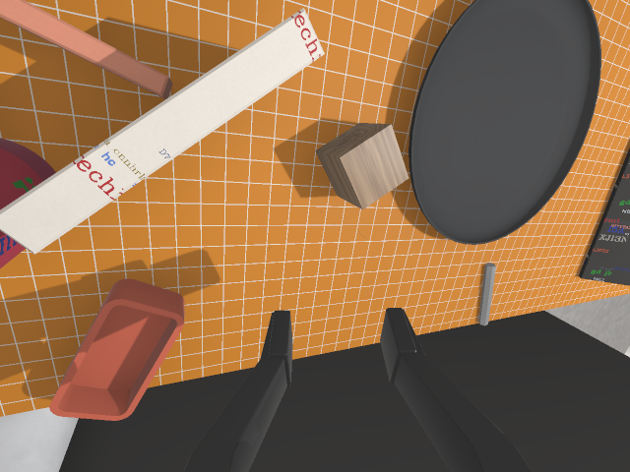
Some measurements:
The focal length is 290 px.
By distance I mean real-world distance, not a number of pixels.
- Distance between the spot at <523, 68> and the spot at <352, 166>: 0.156 m
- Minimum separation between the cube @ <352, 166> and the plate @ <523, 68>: 0.016 m
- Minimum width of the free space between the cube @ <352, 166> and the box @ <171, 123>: 0.043 m
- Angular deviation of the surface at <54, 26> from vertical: 89°
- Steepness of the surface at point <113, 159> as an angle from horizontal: 0°
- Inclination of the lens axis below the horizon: 59°
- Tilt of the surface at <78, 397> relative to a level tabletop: 90°
